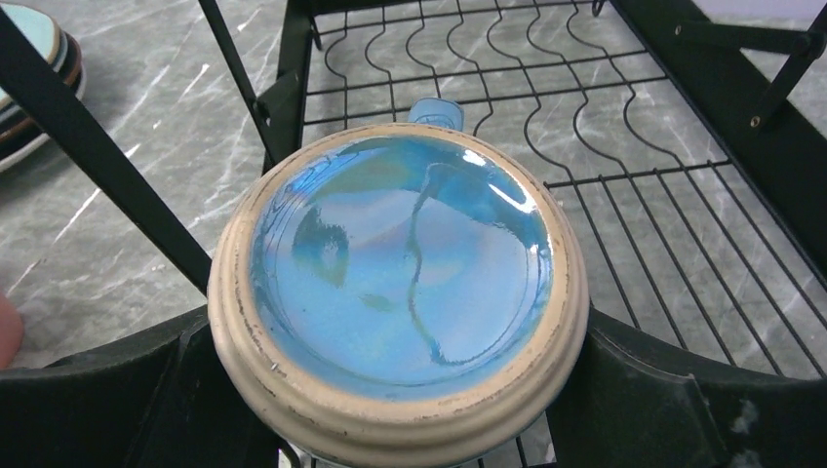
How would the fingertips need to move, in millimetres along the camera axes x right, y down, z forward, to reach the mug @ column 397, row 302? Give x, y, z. 1, -4, -64
